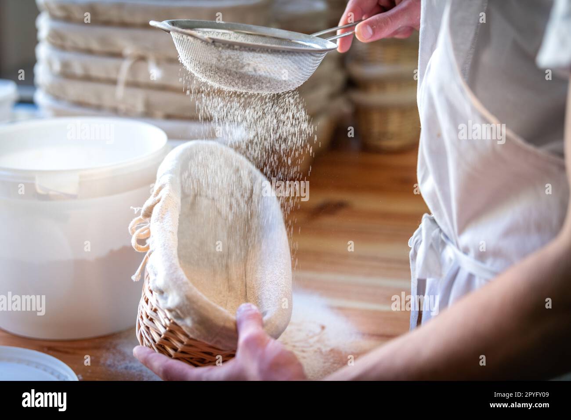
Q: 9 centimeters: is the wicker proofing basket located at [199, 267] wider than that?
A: yes
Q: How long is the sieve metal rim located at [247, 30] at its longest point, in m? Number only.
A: 0.195
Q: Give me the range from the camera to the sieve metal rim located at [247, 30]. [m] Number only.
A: 0.912
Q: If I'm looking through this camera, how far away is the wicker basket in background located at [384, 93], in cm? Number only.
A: 160.7
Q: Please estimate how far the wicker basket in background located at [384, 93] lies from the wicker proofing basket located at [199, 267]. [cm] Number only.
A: 72.7
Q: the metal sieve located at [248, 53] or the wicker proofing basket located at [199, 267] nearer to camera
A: metal sieve
